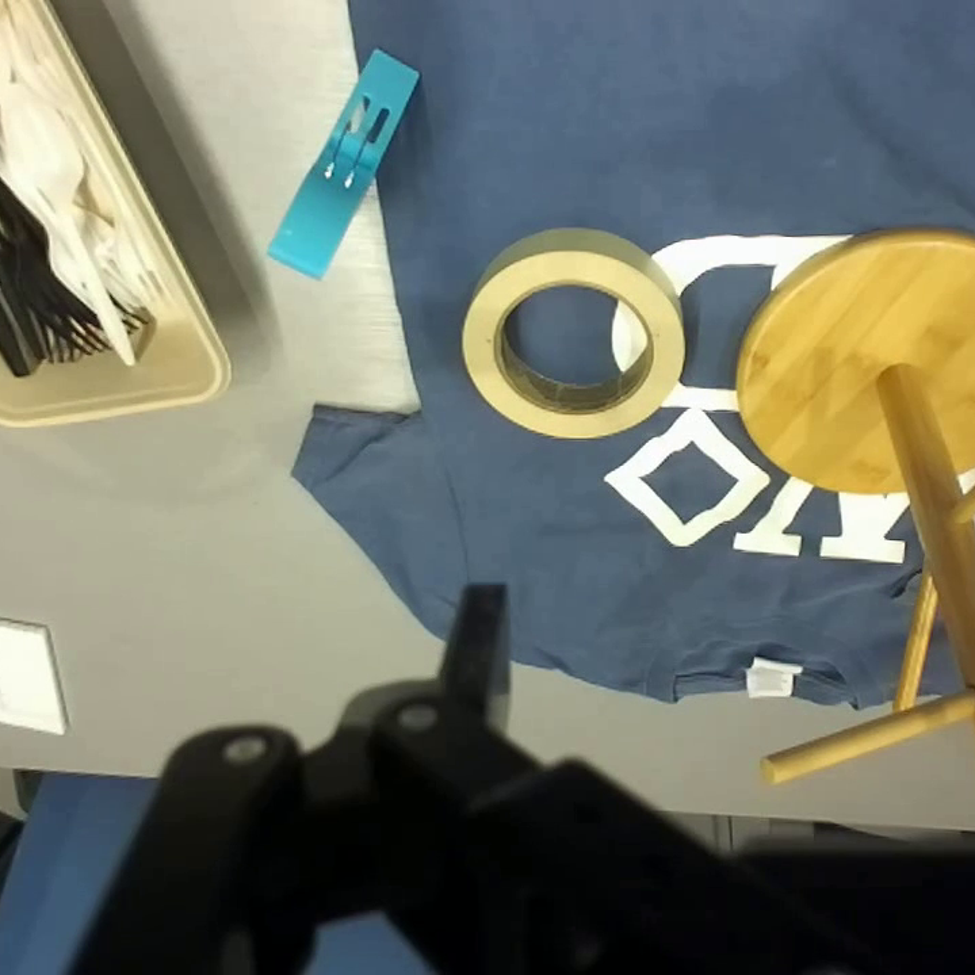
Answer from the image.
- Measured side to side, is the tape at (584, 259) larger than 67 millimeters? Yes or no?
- Yes
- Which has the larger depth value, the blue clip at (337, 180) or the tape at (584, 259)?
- The farther one is the tape.
